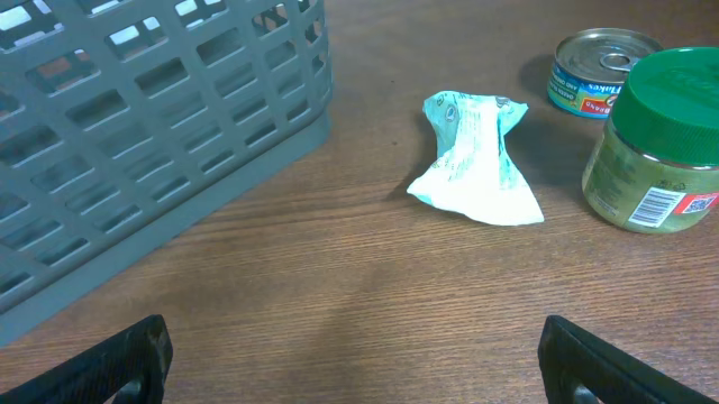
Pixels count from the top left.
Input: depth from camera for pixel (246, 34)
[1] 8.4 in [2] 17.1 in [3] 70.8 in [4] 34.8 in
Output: 1
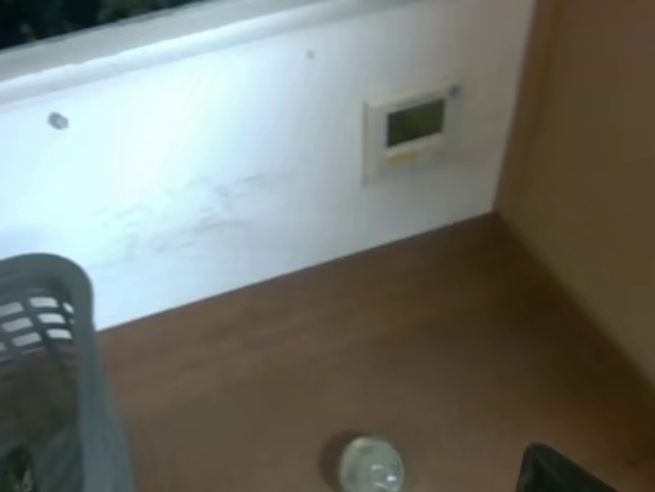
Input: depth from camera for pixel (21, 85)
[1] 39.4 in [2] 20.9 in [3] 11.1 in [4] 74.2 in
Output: 2
